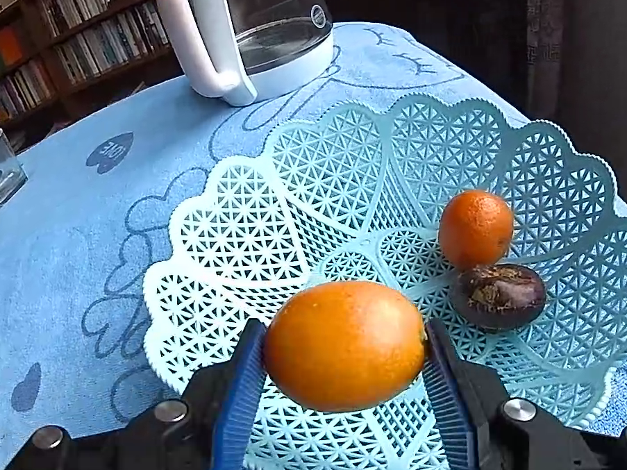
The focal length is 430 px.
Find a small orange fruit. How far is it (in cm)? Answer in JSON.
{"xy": [344, 346], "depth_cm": 10.1}
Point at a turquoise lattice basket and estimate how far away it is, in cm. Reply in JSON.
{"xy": [344, 196], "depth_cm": 25.1}
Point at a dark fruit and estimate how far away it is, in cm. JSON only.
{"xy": [505, 296], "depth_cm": 16.0}
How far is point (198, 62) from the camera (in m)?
0.330
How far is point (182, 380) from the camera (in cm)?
14.2
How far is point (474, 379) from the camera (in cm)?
8.7
